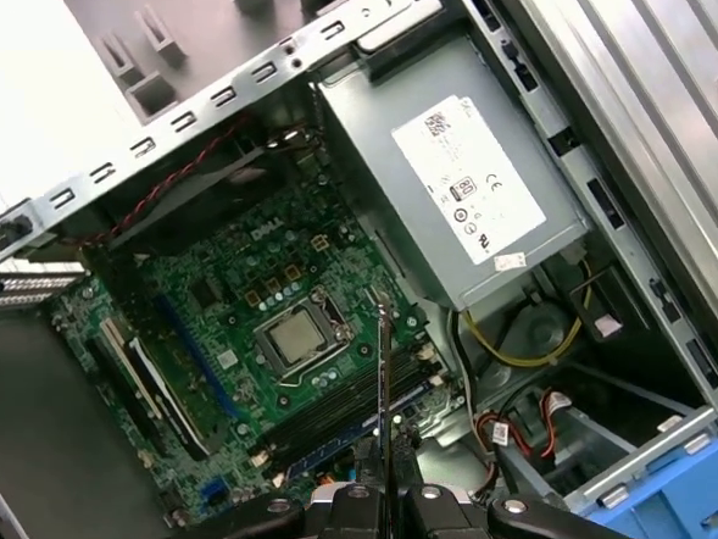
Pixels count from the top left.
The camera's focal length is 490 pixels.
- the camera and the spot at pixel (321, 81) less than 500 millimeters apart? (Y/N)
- Y.
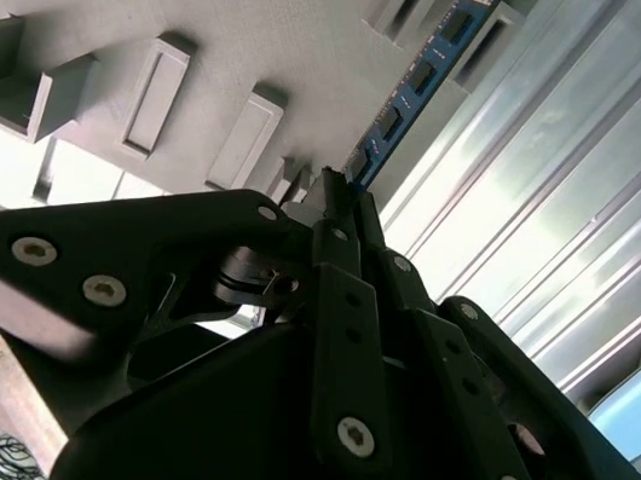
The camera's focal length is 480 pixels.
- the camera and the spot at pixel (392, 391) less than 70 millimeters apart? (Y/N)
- N.
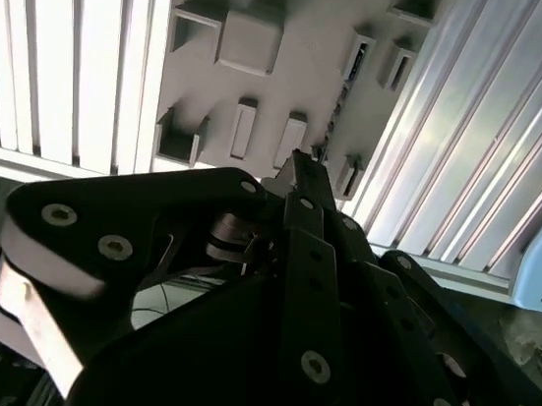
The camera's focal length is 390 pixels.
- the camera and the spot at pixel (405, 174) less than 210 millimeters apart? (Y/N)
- N.
